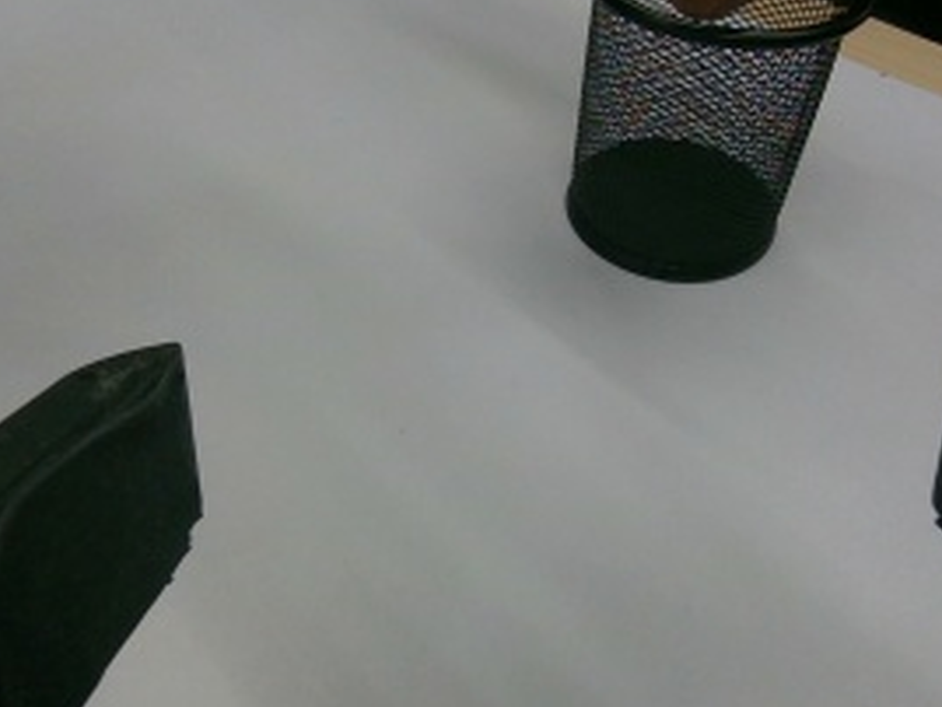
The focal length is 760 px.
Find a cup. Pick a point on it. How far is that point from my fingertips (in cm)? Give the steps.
Where the fingertips would meet: pixel (555, 379), depth ≈ 11.2 cm
Cup: pixel (705, 110), depth ≈ 22.7 cm
Ahead = object depth - fingertip depth = 22.7 - 11.2 = 11.5 cm
Right of the fingertips ≈ 5.4 cm
Down from the fingertips ≈ -7.2 cm
Total distance = √(ahead² + right² + down²) = √(11.5² + 5.4² + (-7.2)²) = 14.6 cm
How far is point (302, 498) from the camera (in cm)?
21.8
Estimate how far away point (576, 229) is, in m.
0.295
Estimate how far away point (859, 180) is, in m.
0.321
